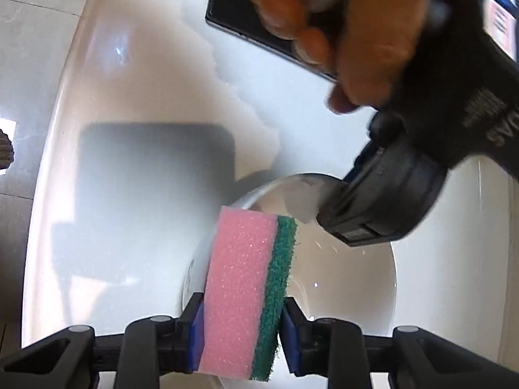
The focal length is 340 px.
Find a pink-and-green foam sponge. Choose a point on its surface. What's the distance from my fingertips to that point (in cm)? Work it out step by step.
Where the fingertips would meet: at (248, 315), depth ≈ 12.9 cm
Pink-and-green foam sponge: at (248, 286), depth ≈ 13.2 cm
Forward = object depth − fingertip depth = 13.2 − 12.9 = 0.3 cm
Right of the fingertips ≈ 0.0 cm
Down from the fingertips ≈ -1.1 cm
Total distance = √(forward² + right² + down²) = √(0.3² + 0.0² + (-1.1)²) = 1.1 cm
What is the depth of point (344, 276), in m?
0.231
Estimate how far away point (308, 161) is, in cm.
26.2
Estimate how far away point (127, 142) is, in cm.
18.9
